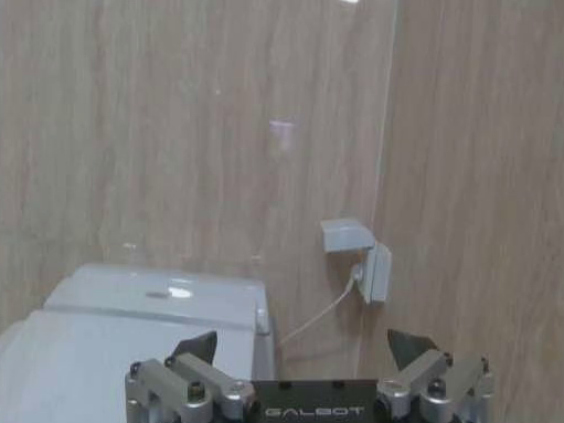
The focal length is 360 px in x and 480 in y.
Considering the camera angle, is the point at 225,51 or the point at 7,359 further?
the point at 225,51

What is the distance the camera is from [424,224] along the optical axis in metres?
0.672

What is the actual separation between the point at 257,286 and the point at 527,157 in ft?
1.786

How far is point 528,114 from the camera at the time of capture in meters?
0.435

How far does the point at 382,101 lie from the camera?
920mm

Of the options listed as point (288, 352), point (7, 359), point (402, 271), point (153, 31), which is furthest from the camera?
point (288, 352)

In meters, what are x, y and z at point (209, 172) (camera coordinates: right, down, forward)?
(-0.183, -0.073, 0.912)

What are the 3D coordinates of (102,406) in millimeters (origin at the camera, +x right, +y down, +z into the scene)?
(-253, 206, 497)

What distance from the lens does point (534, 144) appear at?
1.373 feet

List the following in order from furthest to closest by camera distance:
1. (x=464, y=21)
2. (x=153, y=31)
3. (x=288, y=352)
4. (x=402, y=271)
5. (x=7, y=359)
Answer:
1. (x=288, y=352)
2. (x=153, y=31)
3. (x=402, y=271)
4. (x=464, y=21)
5. (x=7, y=359)

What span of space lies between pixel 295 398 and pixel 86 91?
0.929 metres

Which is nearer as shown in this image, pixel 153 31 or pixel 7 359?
pixel 7 359

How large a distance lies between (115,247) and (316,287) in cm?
52.2

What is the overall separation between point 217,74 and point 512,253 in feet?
2.295

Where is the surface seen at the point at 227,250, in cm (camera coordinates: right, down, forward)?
(-14.0, 7.5, 93.1)

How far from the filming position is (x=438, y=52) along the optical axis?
682 millimetres

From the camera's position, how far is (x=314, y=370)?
948mm

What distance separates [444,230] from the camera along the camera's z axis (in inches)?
23.54

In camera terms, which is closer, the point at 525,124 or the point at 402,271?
the point at 525,124

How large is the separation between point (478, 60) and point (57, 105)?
909mm

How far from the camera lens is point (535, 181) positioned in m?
0.410

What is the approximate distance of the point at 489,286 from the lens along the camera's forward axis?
0.469 m

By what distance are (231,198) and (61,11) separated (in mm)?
518
